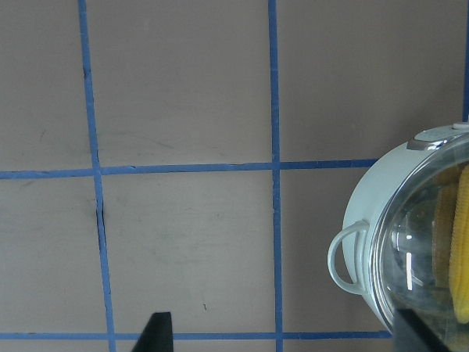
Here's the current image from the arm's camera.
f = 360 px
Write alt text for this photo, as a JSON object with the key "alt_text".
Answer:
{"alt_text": "A white pot with a clear lid at the right of a grey surface marked with blue grid lines, with dark gripper tips at the bottom edge."}
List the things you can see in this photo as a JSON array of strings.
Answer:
["white pot with a clear lid", "yellow object", "grey surface", "blue grid lines", "dark gripper tips"]
Report fingertip-to-pot seen at [366, 227] range.
Answer:
8.6 inches.
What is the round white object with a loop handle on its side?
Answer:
It is a pot.
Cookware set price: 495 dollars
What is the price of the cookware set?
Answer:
495 dollars
